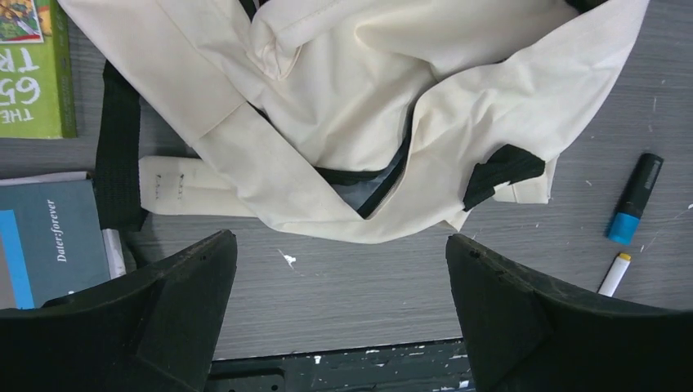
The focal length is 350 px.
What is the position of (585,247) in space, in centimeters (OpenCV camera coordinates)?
(27.7, 5.7, 40.5)

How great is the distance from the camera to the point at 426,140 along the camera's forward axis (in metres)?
0.30

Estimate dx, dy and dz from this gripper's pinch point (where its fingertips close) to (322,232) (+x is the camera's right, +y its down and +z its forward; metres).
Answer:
(-0.018, 0.011, 0.148)

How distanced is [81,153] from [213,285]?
0.23 metres

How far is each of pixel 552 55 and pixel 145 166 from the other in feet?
1.00

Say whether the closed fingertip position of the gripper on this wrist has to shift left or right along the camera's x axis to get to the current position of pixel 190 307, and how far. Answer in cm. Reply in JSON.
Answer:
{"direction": "left", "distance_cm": 4.4}

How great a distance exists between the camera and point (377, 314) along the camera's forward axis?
0.36 meters

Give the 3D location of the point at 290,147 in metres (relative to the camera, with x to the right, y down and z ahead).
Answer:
(-0.044, -0.040, 0.277)

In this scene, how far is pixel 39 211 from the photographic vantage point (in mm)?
253

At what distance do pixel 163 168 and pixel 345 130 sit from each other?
150 millimetres

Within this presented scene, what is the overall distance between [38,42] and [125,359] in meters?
0.27

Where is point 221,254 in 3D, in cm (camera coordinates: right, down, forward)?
(-4.6, 2.1, 13.1)

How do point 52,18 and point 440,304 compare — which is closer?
point 52,18

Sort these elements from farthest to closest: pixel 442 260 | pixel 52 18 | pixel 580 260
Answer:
1. pixel 580 260
2. pixel 442 260
3. pixel 52 18

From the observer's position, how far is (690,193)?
42.5 centimetres

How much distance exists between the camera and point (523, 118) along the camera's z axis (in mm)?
270

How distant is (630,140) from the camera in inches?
15.38

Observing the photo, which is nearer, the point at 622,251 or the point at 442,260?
the point at 442,260

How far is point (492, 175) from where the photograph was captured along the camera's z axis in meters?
0.27

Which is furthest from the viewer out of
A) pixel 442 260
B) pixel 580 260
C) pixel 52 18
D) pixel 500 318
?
pixel 580 260

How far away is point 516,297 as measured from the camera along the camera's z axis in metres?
0.09

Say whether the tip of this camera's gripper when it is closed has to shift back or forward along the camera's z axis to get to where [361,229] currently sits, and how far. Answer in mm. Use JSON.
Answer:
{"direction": "forward", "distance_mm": 147}

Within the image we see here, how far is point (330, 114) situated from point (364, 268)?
15.5 cm

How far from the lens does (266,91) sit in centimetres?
26.9

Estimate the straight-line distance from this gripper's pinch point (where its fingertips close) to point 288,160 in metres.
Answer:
0.14

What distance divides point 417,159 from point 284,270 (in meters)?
0.16
